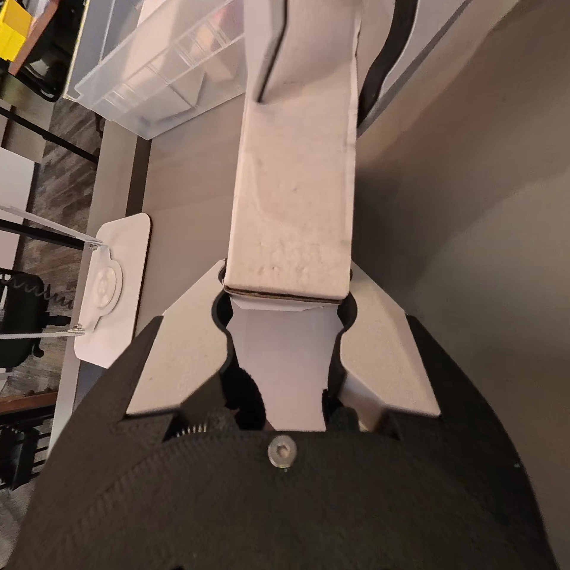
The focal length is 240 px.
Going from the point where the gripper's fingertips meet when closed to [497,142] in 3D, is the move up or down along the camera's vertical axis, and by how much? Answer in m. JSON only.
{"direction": "up", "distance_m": 0.076}

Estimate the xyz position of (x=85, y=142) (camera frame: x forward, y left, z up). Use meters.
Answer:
(2.765, 2.312, 1.646)

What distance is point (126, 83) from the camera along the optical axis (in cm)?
28.0

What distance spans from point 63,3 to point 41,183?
282.1 cm

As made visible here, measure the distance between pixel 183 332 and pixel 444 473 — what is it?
79 mm

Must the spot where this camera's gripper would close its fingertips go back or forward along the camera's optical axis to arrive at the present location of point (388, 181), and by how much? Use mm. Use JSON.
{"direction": "forward", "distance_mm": 33}

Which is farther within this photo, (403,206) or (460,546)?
(403,206)

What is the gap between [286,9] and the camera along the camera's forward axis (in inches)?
3.19

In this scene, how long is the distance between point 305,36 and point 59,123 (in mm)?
5079

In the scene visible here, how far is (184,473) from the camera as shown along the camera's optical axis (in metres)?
0.046

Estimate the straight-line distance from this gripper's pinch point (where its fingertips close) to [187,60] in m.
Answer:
0.260

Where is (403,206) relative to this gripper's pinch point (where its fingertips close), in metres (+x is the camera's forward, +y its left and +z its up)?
(0.025, -0.087, 0.042)

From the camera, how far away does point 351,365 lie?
0.234 ft

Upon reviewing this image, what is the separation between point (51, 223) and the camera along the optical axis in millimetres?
310

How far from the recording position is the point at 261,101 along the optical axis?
0.354 ft

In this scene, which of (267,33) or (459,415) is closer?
(459,415)

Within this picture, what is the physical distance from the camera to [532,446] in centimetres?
12.4

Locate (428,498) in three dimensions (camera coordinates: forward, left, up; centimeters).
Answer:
(4.3, -2.6, -3.8)

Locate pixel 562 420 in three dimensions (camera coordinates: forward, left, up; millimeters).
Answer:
(121, -140, -69)

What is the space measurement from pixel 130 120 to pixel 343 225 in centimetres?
40.4

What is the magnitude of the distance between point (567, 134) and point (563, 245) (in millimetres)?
66

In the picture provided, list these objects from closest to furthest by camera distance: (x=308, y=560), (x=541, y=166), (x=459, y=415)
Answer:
(x=308, y=560) → (x=459, y=415) → (x=541, y=166)

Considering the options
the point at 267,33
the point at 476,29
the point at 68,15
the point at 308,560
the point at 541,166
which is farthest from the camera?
the point at 68,15

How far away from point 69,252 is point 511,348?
3.323 meters

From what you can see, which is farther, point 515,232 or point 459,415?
point 515,232

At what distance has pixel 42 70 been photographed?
6.366 feet

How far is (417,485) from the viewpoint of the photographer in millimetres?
45
